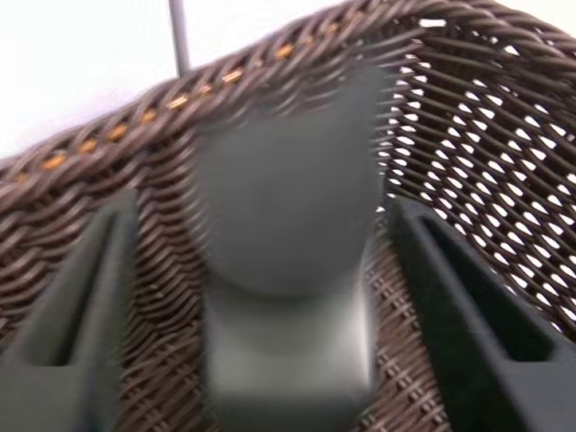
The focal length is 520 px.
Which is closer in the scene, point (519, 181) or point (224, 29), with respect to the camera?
point (224, 29)

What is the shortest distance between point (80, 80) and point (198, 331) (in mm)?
114

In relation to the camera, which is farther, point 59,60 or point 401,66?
point 401,66

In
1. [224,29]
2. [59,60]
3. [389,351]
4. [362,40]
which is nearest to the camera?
[59,60]

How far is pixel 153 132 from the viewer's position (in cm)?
14.8

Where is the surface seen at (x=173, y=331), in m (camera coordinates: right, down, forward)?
(-0.048, 0.048, 0.208)

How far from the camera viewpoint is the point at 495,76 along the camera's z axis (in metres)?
0.193

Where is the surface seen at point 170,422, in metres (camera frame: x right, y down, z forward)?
(-0.045, 0.079, 0.191)

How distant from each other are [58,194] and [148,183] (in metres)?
0.028

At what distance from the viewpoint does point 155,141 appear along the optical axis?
0.493ft

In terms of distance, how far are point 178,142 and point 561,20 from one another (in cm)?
29.2

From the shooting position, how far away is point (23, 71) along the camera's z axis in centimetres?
12.4

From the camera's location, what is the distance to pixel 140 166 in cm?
15.2

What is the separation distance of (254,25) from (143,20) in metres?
0.042

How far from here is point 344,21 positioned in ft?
0.591

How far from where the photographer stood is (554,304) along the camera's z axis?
0.210 m

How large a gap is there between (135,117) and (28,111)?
0.030 m

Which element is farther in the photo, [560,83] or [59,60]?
[560,83]

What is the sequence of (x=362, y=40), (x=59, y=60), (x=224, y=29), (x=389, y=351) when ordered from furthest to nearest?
1. (x=389, y=351)
2. (x=362, y=40)
3. (x=224, y=29)
4. (x=59, y=60)

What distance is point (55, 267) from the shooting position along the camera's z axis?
5.97 inches

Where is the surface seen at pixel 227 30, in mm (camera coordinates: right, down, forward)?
(-19, -58, 162)

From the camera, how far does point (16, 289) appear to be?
0.147 m

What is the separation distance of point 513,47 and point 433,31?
0.028 metres
